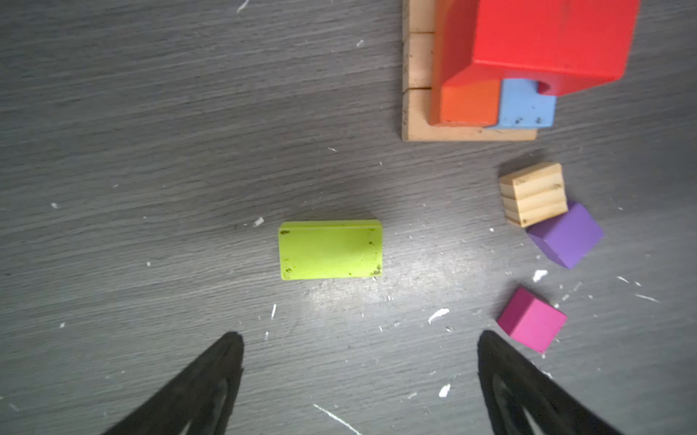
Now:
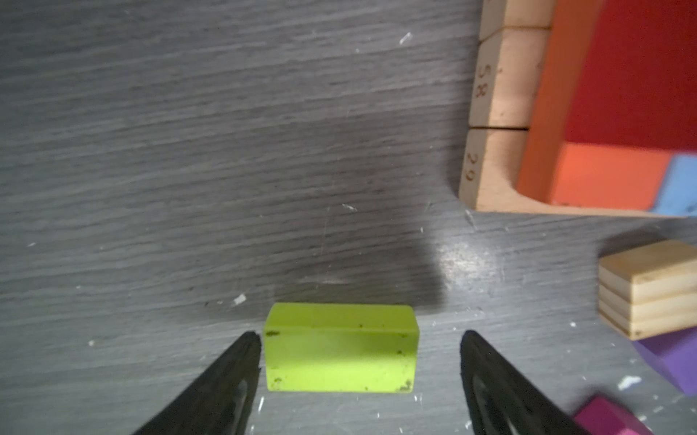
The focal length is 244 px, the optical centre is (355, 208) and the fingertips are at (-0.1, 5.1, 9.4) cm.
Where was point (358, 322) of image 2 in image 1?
[341, 225]
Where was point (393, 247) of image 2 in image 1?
[363, 176]
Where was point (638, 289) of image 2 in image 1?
[517, 189]
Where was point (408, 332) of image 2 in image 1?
[375, 227]
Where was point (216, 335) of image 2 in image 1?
[241, 252]
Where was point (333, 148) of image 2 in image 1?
[320, 110]
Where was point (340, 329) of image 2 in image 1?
[330, 227]
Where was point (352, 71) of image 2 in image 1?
[330, 63]
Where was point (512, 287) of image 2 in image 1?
[445, 203]
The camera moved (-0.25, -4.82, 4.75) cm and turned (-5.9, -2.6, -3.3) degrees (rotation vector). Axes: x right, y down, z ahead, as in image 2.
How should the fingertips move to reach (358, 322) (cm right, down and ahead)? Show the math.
In image 1: (341, 225)
Lens distortion: small
Without the rotation = (341, 225) rotated by (5.9, 2.6, 3.3) degrees = (352, 199)
Parallax in y = 199 - 322 = -123 px
Pixels from centre = 199 - 208 = -9 px
Depth = (focal length * move down - pixels from centre * move ahead) / parallax = (244 * (-4.82) - (-9) * 4.75) / (-123) = (-1176.08 - (-42.75)) / (-123) = -1133.33 / (-123) = 9.2 cm
Right of the camera ≈ 0.1 cm
Down from the camera ≈ 4.0 cm
Offset = (right, down, depth) - fingertips = (0.1, 4.0, 9.2) - (-0.1, 5.1, 9.4) = (0.2, -1.1, -0.2) cm
Would the fingertips close on that exact spot? yes
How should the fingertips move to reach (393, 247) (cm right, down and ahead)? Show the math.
In image 1: (363, 176)
Lens distortion: small
Without the rotation = (363, 176) rotated by (5.9, 2.6, 3.3) degrees = (377, 151)
Parallax in y = 151 - 247 = -96 px
Pixels from centre = 151 - 208 = -57 px
Depth = (focal length * move down - pixels from centre * move ahead) / parallax = (244 * (-4.82) - (-57) * 4.75) / (-96) = (-1176.08 - (-270.75)) / (-96) = -905.33 / (-96) = 9.4 cm
Right of the camera = (x - centre x) * depth / focal length = (393 - 355) * 9.4 / 244 = 1.5 cm
Down from the camera = (y - centre y) * depth / focal length = (247 - 208) * 9.4 / 244 = 1.5 cm
Offset = (right, down, depth) - fingertips = (1.5, 1.5, 9.4) - (-0.1, 5.1, 9.4) = (1.6, -3.6, 0.0) cm
Would the fingertips close on that exact spot? no
